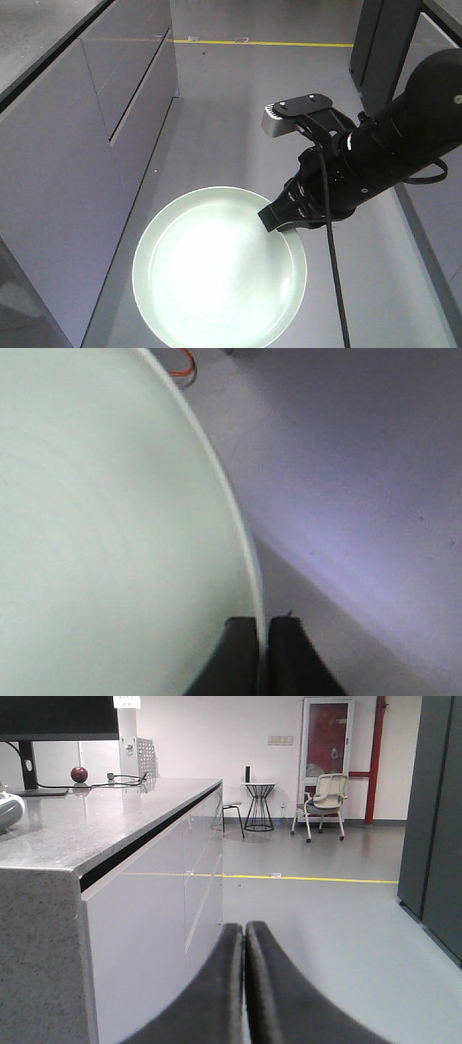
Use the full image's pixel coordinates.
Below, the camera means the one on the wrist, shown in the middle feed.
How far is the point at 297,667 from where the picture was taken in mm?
93

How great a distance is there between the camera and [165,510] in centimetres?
15.7

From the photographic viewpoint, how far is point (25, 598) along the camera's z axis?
0.169 m

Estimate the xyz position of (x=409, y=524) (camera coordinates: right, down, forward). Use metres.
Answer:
(0.338, 0.004, 1.051)

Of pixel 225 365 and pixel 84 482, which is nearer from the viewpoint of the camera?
pixel 84 482

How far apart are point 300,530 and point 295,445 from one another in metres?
0.181

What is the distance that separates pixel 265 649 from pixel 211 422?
1.129 meters

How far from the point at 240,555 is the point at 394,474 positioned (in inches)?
38.88

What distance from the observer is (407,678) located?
3.327 feet

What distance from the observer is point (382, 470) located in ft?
3.556

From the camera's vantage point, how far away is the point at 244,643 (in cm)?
10.1

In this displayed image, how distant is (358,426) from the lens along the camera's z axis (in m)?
1.113

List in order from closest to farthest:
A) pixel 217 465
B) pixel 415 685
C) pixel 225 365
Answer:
pixel 217 465 → pixel 415 685 → pixel 225 365

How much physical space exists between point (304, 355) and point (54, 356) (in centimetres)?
112.1

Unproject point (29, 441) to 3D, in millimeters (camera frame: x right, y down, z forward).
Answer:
(-52, -21, 150)

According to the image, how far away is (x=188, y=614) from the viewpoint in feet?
0.499

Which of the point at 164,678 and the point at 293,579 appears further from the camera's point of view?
the point at 293,579

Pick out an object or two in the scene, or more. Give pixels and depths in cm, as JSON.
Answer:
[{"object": "plate", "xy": [48, 547], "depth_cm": 16.7}]
